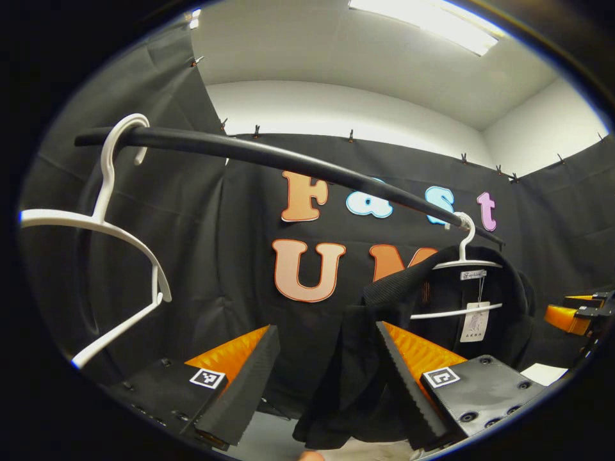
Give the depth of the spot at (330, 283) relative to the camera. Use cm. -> Approximately 83.4 cm.
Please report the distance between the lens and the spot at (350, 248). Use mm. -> 880 mm.
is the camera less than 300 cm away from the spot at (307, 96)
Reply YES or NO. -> YES
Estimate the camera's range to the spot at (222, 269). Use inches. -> Its depth is about 35.2 in.
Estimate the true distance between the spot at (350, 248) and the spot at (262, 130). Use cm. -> The distance is about 112.8 cm.
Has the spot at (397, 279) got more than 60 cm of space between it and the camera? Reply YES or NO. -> NO
